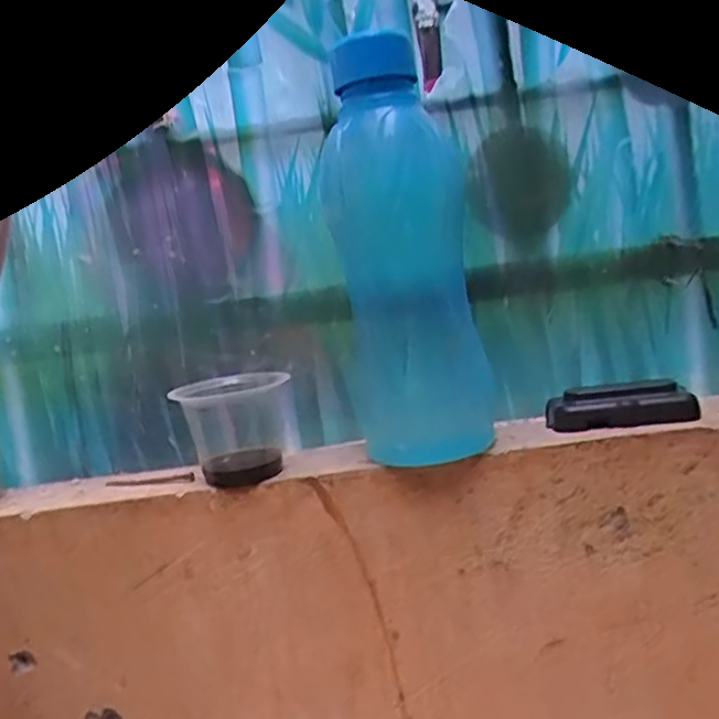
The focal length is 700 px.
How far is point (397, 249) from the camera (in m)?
0.48
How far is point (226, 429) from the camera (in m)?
0.51
